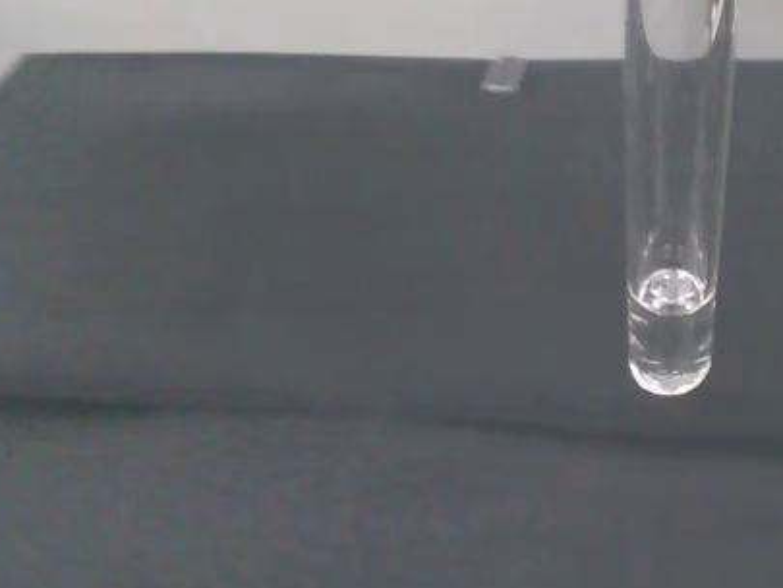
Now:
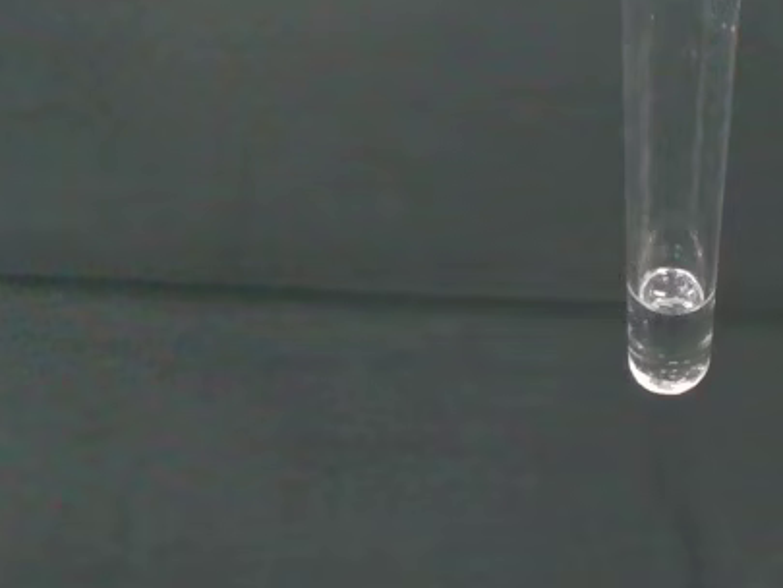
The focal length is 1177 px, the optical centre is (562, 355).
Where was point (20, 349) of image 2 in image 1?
[513, 496]
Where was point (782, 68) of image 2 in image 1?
out of view
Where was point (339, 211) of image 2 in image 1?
out of view
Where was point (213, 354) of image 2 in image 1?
[695, 506]
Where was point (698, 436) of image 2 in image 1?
out of view
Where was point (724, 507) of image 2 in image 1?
out of view
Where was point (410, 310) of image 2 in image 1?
out of view
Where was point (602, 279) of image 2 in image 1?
out of view
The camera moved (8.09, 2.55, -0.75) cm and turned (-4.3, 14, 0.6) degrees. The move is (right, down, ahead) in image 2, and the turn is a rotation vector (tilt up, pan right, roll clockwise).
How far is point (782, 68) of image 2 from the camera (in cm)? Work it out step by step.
Match in image 1: out of view, so can't triangulate
Depth: about 68.6 cm
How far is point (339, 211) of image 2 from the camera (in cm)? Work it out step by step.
Match in image 1: out of view, so can't triangulate
Depth: about 56.1 cm
